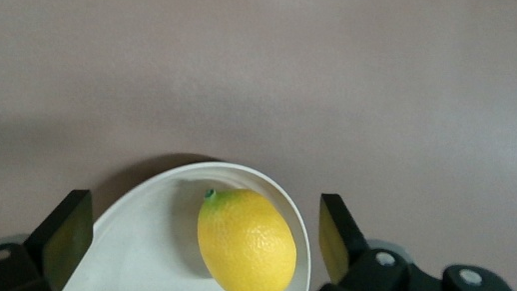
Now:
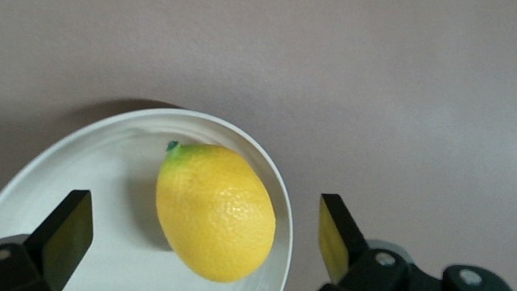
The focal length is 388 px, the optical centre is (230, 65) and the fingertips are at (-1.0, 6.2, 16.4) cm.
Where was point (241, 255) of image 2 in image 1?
[270, 281]
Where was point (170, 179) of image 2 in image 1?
[209, 221]
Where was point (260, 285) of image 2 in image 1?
out of view
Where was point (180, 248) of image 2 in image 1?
[220, 277]
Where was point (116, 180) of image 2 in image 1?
[162, 222]
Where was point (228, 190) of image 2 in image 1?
[257, 228]
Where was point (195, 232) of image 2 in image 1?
[233, 264]
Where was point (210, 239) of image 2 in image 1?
[246, 269]
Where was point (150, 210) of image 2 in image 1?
[191, 245]
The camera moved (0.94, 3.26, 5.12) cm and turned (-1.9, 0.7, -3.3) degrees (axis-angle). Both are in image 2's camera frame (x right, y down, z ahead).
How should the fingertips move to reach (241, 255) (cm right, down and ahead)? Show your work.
Match in image 1: (270, 281)
Lens distortion: small
With the camera's turn undone = (270, 281) rotated by (1.9, -0.7, 3.3) degrees = (253, 266)
Disparity in x = 253 − 241 = 12 px
Pixels from centre = 253 − 230 = 23 px
Depth = (focal length × move right − pixels from centre × move ahead) ÷ disparity = (388 × 0.94 − 23 × 5.12) ÷ 12 = (364.72 − 117.76) ÷ 12 = 246.96 ÷ 12 = 20.6 cm
Right of the camera = (x − centre x) × depth ÷ focal length = (241 − 230) × 20.6 ÷ 388 = 0.6 cm
Down from the camera = (y − centre y) × depth ÷ focal length = (255 − 65) × 20.6 ÷ 388 = 10.1 cm
Offset = (right, down, depth) − fingertips = (0.6, 10.1, 20.6) − (-1.0, 6.2, 16.4) = (1.6, 3.9, 4.2) cm
If I closed now, would that point be between the fingertips? no
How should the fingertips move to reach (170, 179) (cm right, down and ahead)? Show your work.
Match in image 1: (209, 221)
Lens distortion: small
With the camera's turn undone = (209, 221) rotated by (1.9, -0.7, 3.3) degrees = (196, 205)
Disparity in x = 196 − 170 = 26 px
Pixels from centre = 196 − 230 = -34 px
Depth = (focal length × move right − pixels from centre × move ahead) ÷ disparity = (388 × 0.94 − (-34) × 5.12) ÷ 26 = (364.72 − (-174.08)) ÷ 26 = 538.8 ÷ 26 = 20.7 cm
Right of the camera = (x − centre x) × depth ÷ focal length = (170 − 230) × 20.7 ÷ 388 = -3.2 cm
Down from the camera = (y − centre y) × depth ÷ focal length = (179 − 65) × 20.7 ÷ 388 = 6.1 cm
Offset = (right, down, depth) − fingertips = (-3.2, 6.1, 20.7) − (-1.0, 6.2, 16.4) = (-2.2, -0.1, 4.3) cm
If I closed now, would that point be between the fingertips? no
